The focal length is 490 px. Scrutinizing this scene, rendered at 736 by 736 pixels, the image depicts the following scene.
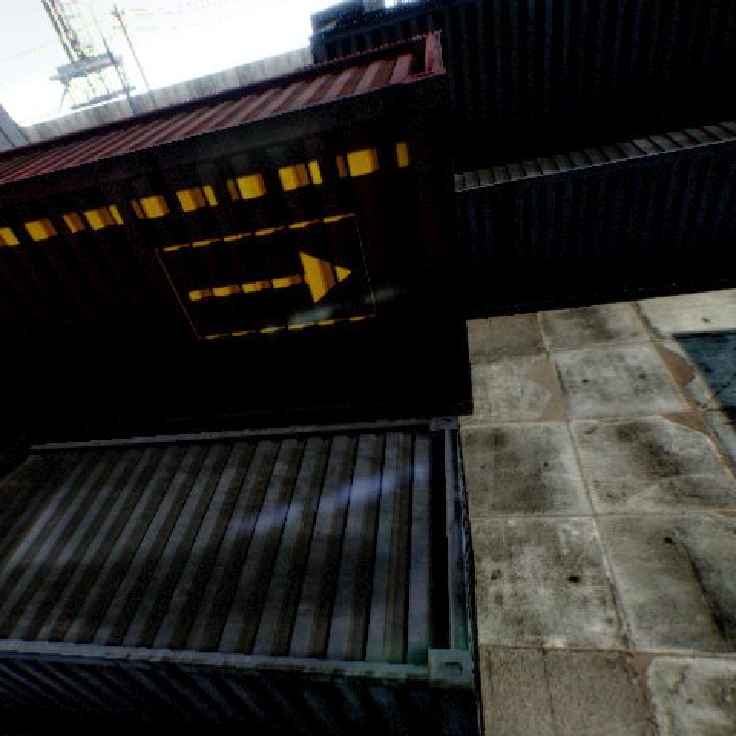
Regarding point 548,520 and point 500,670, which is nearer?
point 500,670

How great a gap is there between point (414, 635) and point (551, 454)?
544cm

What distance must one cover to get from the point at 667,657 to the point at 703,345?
240 inches

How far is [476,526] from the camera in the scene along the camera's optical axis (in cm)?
743

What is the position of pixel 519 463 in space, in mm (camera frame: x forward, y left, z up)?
(8223, -2455, -1611)

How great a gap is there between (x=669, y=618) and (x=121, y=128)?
8.92 meters

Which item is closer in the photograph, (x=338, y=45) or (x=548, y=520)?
(x=548, y=520)

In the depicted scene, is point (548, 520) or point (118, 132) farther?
point (548, 520)

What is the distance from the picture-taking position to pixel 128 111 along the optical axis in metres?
46.4

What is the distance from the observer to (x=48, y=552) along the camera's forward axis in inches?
188

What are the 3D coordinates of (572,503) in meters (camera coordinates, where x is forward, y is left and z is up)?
(7.46, -3.02, -2.05)

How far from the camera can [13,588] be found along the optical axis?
14.8ft

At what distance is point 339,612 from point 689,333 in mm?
9274

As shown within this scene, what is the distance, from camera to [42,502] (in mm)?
5396

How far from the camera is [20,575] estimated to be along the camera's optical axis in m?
4.62

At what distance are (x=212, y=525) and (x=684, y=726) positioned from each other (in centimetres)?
529

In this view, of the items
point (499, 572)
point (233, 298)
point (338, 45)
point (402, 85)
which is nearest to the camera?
point (402, 85)

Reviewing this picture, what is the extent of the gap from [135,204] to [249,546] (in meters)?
3.16

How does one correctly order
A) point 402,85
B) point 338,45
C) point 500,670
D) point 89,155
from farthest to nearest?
1. point 338,45
2. point 500,670
3. point 89,155
4. point 402,85

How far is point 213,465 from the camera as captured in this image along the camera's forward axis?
534 centimetres

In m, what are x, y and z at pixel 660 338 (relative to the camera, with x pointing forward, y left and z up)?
(10.04, -5.64, 0.54)

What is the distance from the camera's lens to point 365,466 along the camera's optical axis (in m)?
4.91

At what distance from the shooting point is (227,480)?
5.11m
